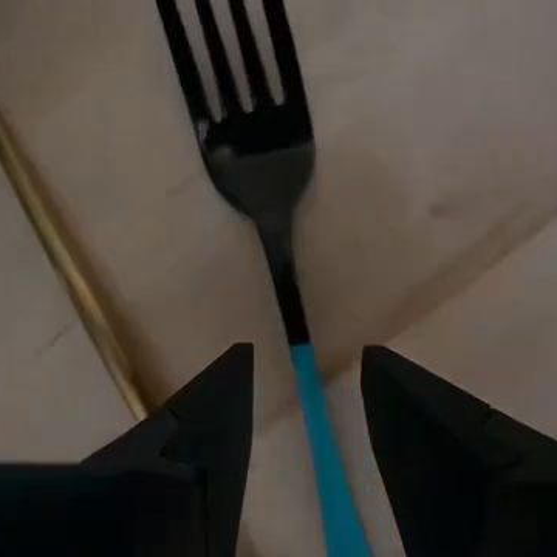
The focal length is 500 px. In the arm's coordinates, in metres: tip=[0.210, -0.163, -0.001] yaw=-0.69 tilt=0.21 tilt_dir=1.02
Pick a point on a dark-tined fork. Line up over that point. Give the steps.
Dark-tined fork: pixel (262, 155)
Spot straight below the gripper: (311, 356)
Offset right in the image ≈ -0.012 m
Offset up in the image ≈ 0.047 m
Image right, in the arm's axes = (cos(yaw), sin(yaw)) = (cos(-0.69), sin(-0.69)) = (0.771, -0.637)
Image up, in the arm's axes = (-sin(yaw), cos(yaw)) = (0.637, 0.771)
Move = offset right × image right + offset up × image up = -0.012 × (0.771, -0.637) + 0.047 × (0.637, 0.771) = (0.021, 0.044) m
Target = tip + move = (0.210, -0.163) + (0.021, 0.044) = (0.231, -0.119) m
Length of the move = √(0.021² + 0.044²) = 0.049 m
Lined up before moving (within 0.02 m)? 0.049 ≥ 0.02, so no
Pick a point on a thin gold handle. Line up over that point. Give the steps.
Thin gold handle: pixel (65, 263)
Spot straight below the gripper: (311, 356)
Offset right in the image ≈ -0.061 m
Offset up in the image ≈ 0.022 m
Image right, in the arm's axes = (cos(yaw), sin(yaw)) = (cos(-0.69), sin(-0.69)) = (0.771, -0.637)
Image up, in the arm's axes = (-sin(yaw), cos(yaw)) = (0.637, 0.771)
Move = offset right × image right + offset up × image up = -0.061 × (0.771, -0.637) + 0.022 × (0.637, 0.771) = (-0.033, 0.056) m
Target = tip + move = (0.210, -0.163) + (-0.033, 0.056) = (0.177, -0.107) m
Length of the move = √((-0.033)² + 0.056²) = 0.065 m
Lined up before moving (within 0.02 m)? 0.065 ≥ 0.02, so no
